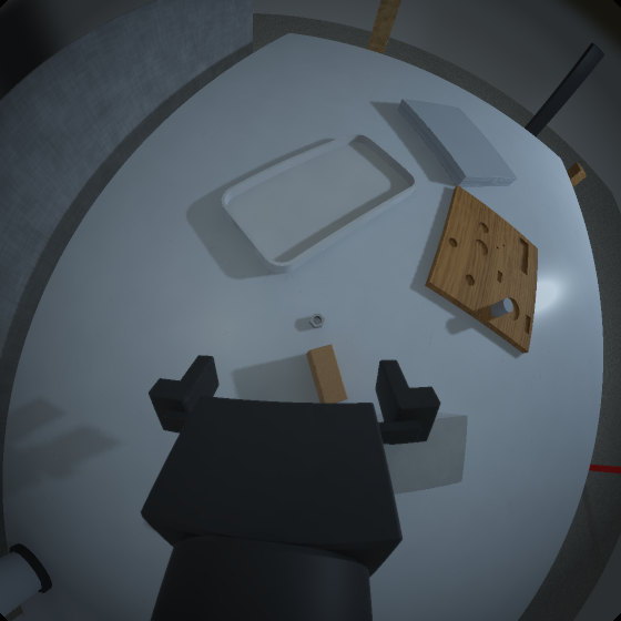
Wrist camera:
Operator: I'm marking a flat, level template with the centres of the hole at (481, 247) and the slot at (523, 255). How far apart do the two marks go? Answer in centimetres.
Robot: 9.9 cm.
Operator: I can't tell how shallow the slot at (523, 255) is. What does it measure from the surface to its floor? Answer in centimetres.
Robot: 0.6 cm.
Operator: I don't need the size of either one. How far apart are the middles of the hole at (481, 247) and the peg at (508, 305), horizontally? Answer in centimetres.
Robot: 9.0 cm.
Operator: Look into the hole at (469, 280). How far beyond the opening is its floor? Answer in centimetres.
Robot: 0.4 cm.
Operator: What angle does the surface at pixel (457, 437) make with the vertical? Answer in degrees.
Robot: 90°.
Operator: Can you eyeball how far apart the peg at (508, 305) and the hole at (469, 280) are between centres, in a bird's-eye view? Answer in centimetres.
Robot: 5.3 cm.
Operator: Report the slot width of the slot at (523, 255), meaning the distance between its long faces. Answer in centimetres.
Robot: 2.3 cm.
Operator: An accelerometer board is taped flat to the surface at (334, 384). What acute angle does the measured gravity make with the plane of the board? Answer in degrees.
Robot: 90°.
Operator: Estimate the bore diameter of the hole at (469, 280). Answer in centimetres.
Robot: 1.6 cm.
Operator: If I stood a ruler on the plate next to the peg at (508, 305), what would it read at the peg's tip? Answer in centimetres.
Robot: 2.5 cm.
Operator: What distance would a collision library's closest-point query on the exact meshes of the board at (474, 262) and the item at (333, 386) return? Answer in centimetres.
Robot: 13.9 cm.
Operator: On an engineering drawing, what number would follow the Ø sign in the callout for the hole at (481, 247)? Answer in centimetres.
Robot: 2.5 cm.
